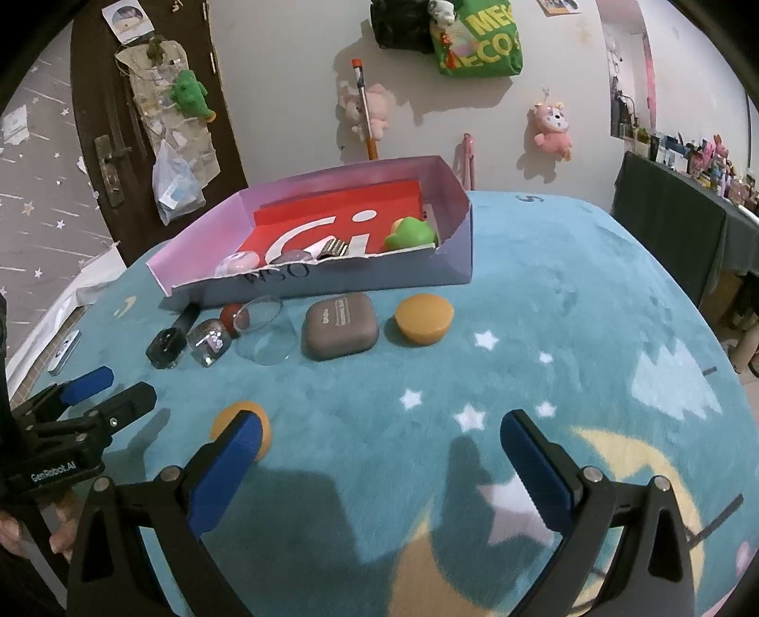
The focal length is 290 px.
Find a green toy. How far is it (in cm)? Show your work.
Location: (412, 232)
Endpoints: (388, 235), (431, 228)
Size in pixels = √((431 - 388)² + (235 - 228)²) = 44 px
Real size ≈ 3.9 cm
Depth = focal length × real size / size in pixels = 290 × 3.9 / 44 = 25.7 cm
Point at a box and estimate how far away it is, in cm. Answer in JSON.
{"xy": [183, 266], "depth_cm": 28.2}
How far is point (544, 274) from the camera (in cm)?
22.3
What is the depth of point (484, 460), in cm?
12.3
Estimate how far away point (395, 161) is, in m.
0.35
